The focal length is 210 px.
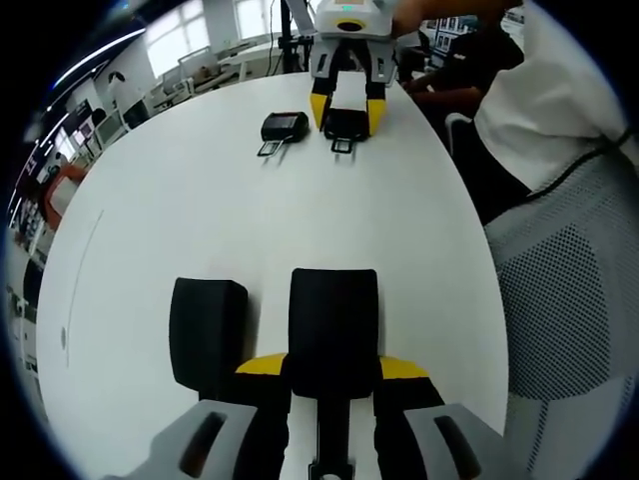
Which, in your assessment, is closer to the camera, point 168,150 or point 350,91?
point 168,150

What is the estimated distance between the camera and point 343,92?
0.293 m

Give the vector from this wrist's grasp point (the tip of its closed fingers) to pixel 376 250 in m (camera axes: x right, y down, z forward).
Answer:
(0.032, -0.063, 0.038)

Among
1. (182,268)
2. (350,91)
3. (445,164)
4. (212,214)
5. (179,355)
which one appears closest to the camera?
(179,355)

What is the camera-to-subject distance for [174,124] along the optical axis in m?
0.288

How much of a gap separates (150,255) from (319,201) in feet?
0.571

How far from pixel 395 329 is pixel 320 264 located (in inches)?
2.68

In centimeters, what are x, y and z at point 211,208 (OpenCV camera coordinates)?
(-11.0, -4.5, 17.4)

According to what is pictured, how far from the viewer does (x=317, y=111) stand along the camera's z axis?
209mm

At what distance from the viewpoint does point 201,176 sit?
0.196 m

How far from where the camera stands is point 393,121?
24.3 centimetres

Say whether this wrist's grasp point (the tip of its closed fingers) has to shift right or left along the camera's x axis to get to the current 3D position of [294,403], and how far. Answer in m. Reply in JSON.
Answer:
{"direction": "left", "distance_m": 0.025}

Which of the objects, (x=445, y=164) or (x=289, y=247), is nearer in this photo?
(x=289, y=247)

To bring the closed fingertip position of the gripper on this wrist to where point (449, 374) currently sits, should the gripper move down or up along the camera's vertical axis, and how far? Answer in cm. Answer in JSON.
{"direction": "down", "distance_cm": 2.3}

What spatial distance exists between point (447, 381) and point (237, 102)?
0.491 m

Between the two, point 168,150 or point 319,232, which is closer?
point 319,232

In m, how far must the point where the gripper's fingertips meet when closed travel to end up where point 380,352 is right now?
0.031

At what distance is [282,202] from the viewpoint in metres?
0.174

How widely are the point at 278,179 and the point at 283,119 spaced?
0.299 feet

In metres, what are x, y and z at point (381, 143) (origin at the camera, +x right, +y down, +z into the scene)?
(0.062, -0.130, 0.215)

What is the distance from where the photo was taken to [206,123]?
263mm

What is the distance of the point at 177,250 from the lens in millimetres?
154

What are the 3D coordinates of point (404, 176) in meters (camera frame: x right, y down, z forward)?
(0.076, -0.079, 0.190)

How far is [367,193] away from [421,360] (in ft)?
0.461

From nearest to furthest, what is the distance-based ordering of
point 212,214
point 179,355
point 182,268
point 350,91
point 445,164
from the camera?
1. point 179,355
2. point 182,268
3. point 212,214
4. point 445,164
5. point 350,91

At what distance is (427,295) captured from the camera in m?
0.138

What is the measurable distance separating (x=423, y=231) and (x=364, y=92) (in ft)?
1.014
